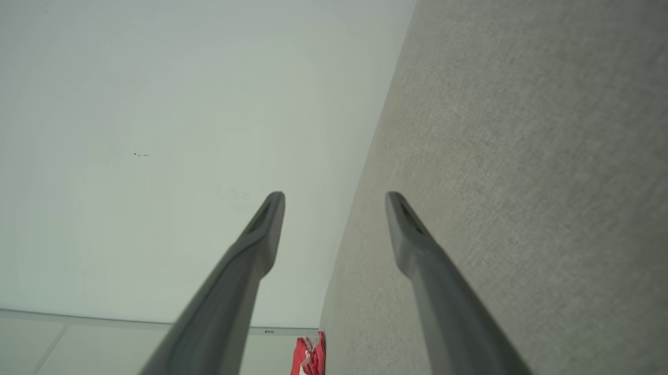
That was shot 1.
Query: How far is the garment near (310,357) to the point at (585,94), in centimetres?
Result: 67.2
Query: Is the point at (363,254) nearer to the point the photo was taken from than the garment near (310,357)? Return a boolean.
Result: True
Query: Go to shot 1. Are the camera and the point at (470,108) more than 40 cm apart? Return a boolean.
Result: False
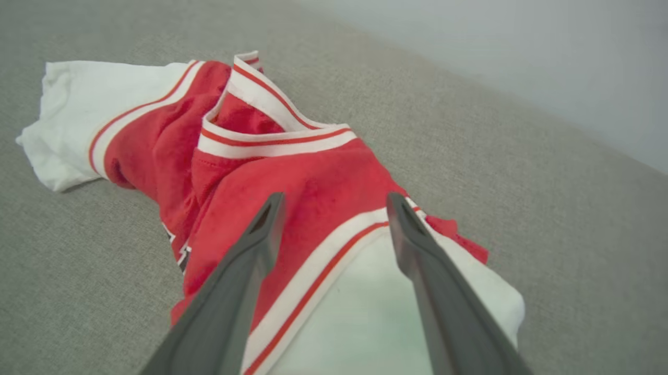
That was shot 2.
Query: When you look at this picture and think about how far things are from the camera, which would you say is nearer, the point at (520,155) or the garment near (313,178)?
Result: garment near (313,178)
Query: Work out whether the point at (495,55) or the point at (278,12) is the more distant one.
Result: point at (495,55)
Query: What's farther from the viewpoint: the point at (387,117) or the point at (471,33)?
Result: point at (471,33)
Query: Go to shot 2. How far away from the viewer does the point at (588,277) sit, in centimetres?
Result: 19.5
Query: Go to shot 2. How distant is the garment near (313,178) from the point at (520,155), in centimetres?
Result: 21.5
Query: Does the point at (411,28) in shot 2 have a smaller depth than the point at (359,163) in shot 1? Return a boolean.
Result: True
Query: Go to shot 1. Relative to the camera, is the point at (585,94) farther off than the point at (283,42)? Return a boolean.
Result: False
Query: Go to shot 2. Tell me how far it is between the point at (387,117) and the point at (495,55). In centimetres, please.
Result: 28.5
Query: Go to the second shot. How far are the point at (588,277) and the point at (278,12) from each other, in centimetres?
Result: 39.7
